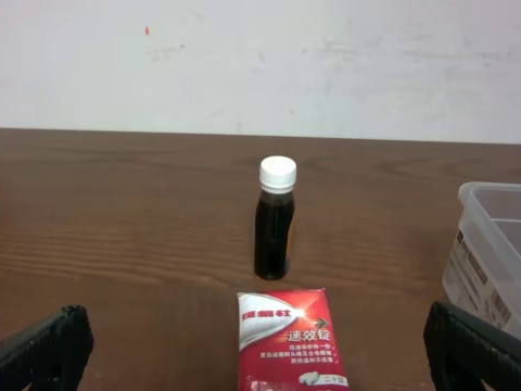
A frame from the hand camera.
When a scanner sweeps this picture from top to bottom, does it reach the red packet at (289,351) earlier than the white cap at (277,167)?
no
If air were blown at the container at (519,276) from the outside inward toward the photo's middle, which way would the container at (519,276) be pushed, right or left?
left
